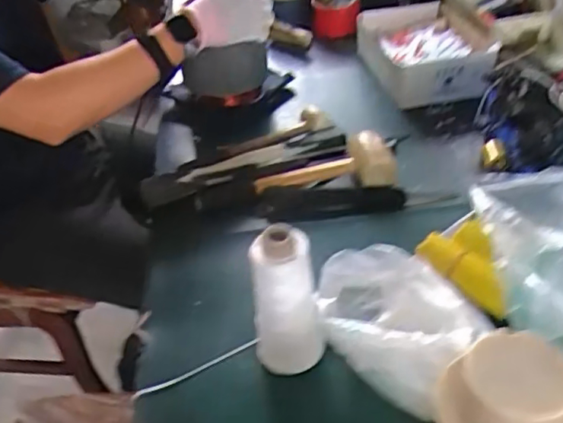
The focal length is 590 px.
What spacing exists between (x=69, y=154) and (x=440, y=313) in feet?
2.701

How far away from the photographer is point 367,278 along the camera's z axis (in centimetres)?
63.8

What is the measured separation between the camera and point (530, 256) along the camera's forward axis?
19.06 inches

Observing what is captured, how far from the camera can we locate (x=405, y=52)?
39.08 inches

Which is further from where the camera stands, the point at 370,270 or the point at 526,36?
the point at 526,36

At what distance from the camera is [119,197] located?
1.158 metres

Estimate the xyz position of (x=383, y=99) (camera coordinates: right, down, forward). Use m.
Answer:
(0.166, -0.183, 0.954)

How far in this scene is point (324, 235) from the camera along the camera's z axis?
774mm

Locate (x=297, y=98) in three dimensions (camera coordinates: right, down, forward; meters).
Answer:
(0.029, -0.203, 1.052)

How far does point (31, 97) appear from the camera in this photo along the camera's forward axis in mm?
807

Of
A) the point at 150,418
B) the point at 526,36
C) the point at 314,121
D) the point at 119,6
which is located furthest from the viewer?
the point at 119,6

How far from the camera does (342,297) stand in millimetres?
630

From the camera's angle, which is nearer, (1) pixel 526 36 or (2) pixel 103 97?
(2) pixel 103 97

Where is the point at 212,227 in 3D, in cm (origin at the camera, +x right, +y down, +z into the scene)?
(-9.7, 2.3, 82.4)

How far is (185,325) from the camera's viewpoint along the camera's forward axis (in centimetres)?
69.1

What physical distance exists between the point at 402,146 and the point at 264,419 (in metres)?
0.469

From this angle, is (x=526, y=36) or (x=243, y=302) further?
(x=526, y=36)

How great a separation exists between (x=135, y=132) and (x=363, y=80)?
1.656 ft

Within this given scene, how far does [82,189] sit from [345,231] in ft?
1.903

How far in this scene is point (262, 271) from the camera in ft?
1.769

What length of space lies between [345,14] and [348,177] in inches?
16.94

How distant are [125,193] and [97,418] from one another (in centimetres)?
42.5

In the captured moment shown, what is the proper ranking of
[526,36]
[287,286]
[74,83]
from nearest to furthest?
[287,286], [74,83], [526,36]
